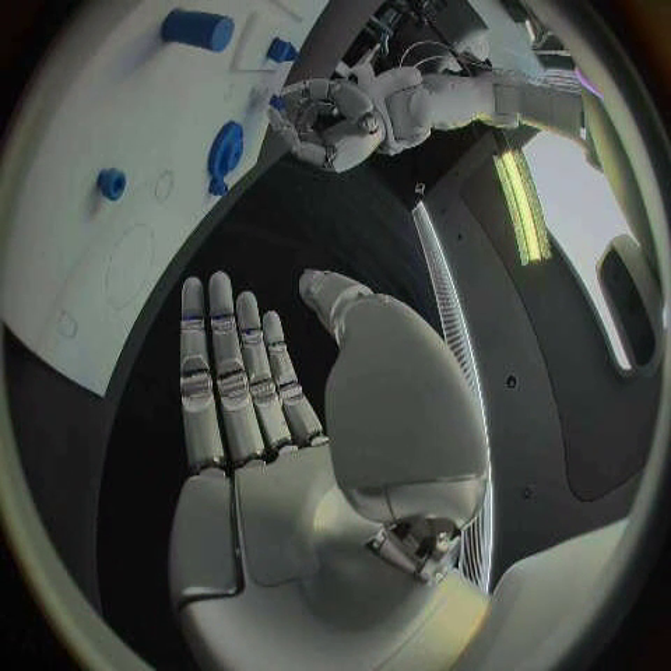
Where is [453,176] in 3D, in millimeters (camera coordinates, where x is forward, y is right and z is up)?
(2226, 1977, 2045)

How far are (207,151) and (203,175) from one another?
25 millimetres

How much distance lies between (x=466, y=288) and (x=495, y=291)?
0.385 meters

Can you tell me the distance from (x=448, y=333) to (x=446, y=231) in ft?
4.159

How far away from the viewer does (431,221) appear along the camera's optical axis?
259.3 cm

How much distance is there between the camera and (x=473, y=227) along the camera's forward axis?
1800 millimetres

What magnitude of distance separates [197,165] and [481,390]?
6.645ft

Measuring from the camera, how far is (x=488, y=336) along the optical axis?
142.7 centimetres

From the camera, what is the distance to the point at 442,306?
2.087 m

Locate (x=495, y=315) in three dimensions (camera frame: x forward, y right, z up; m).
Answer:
(1.394, 1.590, 0.157)

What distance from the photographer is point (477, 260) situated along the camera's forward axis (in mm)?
1692

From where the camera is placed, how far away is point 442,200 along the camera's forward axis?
2406 millimetres

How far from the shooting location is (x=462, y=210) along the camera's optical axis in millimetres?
2009

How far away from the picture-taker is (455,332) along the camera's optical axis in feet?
5.984

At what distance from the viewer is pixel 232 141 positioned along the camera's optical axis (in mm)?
154

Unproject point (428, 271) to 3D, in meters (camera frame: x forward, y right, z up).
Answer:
(2.395, 1.387, 0.724)
